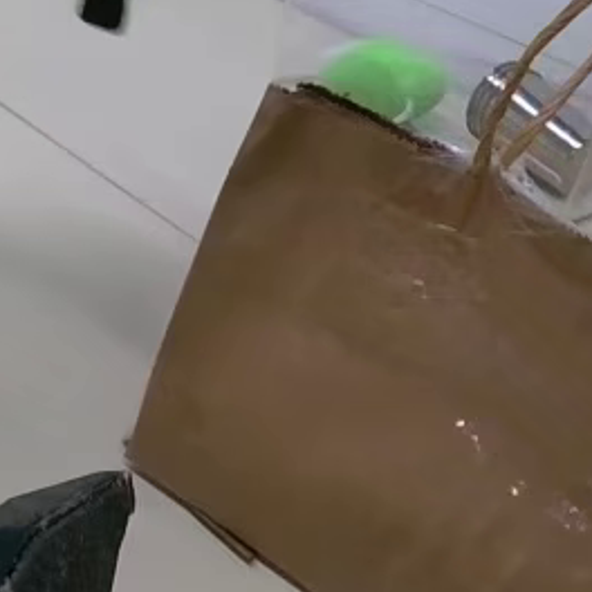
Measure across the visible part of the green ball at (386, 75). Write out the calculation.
Physical span ≈ 7.8 cm
Edges: (339, 52), (437, 101)
Apparent span = √((437 − 339)² + (101 − 52)²) = 110 px
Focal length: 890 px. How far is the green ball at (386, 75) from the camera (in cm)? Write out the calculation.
Distance = focal length × physical span ÷ apparent span = 890 × 7.8 ÷ 110 = 63.1 cm
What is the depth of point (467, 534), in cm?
24.3
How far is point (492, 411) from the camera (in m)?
0.236
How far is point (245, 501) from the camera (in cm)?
27.4
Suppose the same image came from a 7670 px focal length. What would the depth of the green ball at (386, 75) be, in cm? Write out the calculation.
Distance = focal length × physical span ÷ apparent span = 7670 × 7.8 ÷ 110 = 543.9 cm
